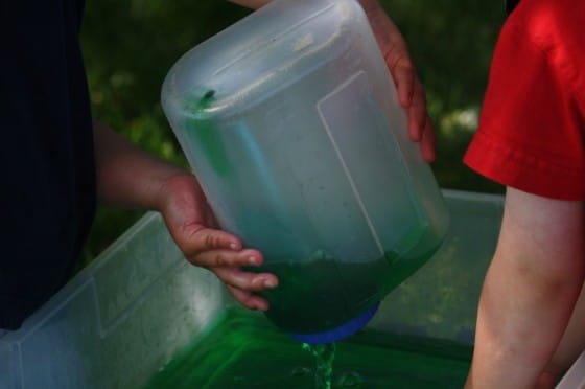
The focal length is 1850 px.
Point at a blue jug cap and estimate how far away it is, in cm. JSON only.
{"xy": [338, 330], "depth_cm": 170.7}
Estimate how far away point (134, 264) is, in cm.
191.4
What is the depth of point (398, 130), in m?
1.689
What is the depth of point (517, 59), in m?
1.438
